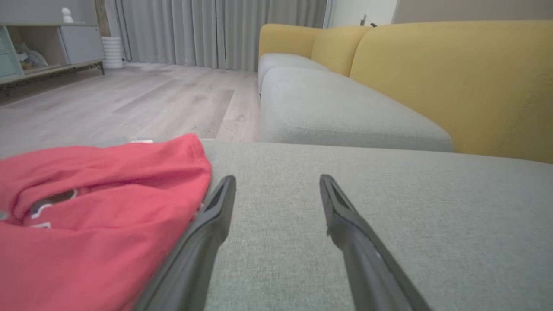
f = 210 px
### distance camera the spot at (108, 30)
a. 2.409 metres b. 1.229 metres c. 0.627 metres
a. 2.409 metres

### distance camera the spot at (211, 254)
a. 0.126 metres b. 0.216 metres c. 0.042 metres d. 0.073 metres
d. 0.073 metres

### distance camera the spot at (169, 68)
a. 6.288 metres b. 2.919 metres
b. 2.919 metres

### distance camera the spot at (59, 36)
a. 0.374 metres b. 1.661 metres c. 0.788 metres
b. 1.661 metres

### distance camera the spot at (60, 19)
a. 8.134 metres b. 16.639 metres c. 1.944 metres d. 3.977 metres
c. 1.944 metres

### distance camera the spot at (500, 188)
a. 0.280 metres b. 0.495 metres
a. 0.280 metres

